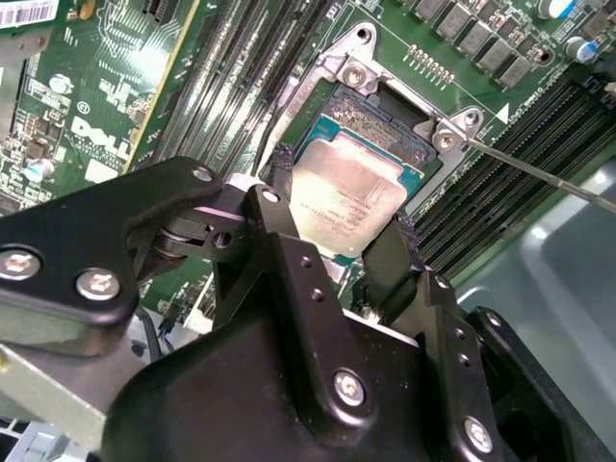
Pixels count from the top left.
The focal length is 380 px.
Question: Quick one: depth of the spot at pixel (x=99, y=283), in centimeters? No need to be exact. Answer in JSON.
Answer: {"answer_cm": 6}

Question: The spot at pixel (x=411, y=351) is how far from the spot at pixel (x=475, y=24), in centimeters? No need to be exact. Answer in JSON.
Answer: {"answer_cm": 11}

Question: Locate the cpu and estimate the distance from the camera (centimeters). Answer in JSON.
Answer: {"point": [355, 188], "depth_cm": 14}

